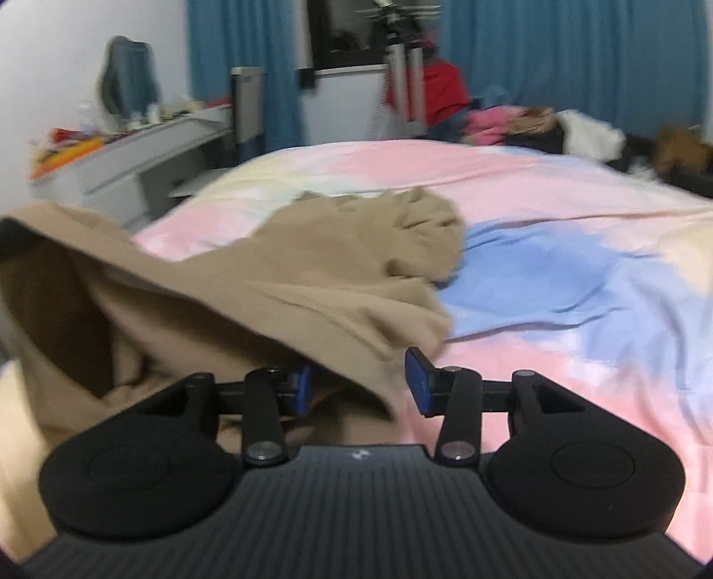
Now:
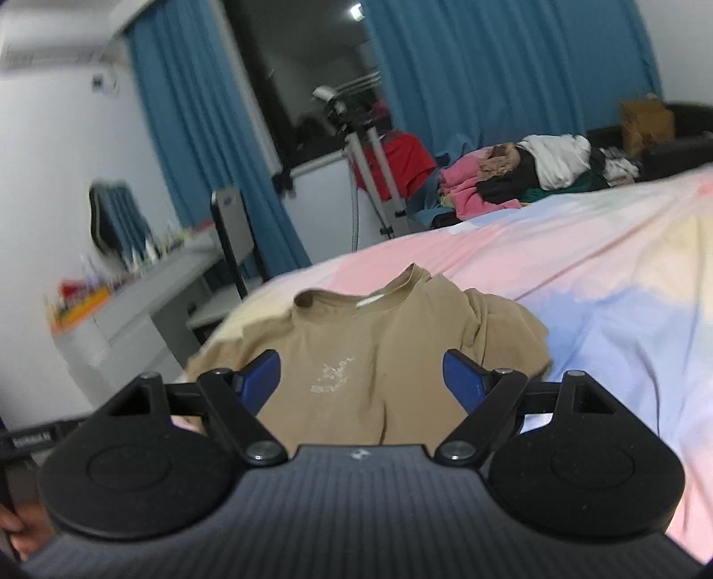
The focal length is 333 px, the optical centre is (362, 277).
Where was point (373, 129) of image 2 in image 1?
[418, 50]
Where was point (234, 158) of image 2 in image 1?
[266, 43]
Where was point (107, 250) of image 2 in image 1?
[111, 105]
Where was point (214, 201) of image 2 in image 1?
[234, 76]
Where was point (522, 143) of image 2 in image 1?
[560, 113]
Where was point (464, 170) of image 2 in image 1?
[494, 118]
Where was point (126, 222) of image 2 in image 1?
[138, 82]
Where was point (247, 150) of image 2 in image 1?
[281, 38]
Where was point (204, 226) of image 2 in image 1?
[217, 103]
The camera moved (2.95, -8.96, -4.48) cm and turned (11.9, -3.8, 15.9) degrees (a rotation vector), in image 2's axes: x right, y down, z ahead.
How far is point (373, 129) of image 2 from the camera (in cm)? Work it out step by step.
In image 1: (418, 50)
Lens distortion: too large to triangulate
Depth ≈ 128.0 cm
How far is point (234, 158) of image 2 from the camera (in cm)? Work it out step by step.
In image 1: (266, 43)
Lens distortion: too large to triangulate
Depth ≈ 169.9 cm
